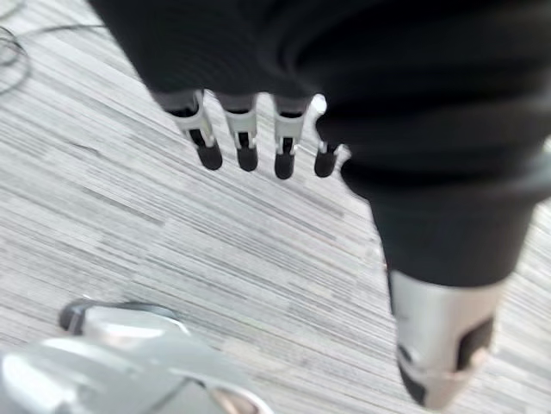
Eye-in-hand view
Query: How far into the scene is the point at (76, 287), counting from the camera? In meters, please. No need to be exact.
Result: Close to 0.45 m.
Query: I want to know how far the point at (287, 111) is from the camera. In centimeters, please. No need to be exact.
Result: That's 16 cm.
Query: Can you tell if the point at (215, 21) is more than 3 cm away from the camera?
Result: Yes.
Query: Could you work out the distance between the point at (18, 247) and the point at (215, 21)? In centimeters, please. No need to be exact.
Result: It comes to 58 cm.
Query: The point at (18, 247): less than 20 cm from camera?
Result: No.
